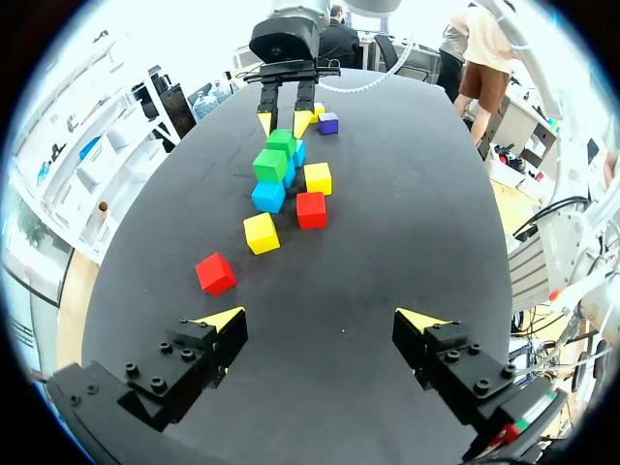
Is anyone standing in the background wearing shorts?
Yes, brown shorts.
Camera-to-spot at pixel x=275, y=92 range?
224 millimeters.
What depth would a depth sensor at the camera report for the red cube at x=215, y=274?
186 millimeters.
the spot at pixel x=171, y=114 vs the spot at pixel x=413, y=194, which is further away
The spot at pixel x=171, y=114.
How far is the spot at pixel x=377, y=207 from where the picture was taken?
248 millimeters.
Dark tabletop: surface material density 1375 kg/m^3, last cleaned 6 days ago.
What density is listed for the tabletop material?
1375 kg/m^3
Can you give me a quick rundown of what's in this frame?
Several colored cubes sit on a dark tabletop, with the black jaws of the camera's own gripper at the bottom edge. Another gripper reaches in from the far side over the blocks. Behind the table there are people, white shelving on the left and some cluttered equipment on the right.
